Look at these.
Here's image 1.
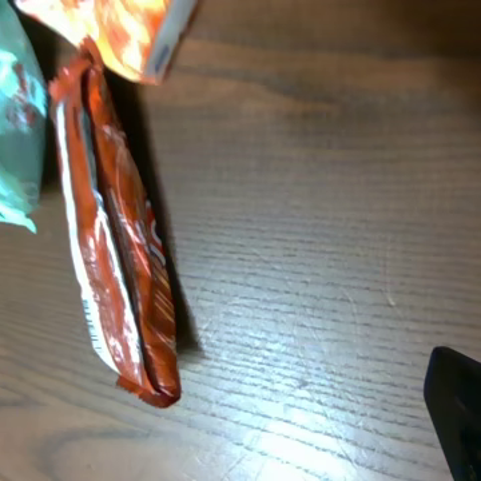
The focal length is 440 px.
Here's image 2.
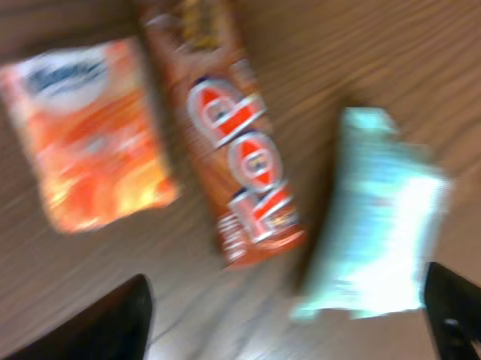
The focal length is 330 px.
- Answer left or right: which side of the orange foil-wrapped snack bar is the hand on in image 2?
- right
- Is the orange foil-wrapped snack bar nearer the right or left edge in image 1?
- left
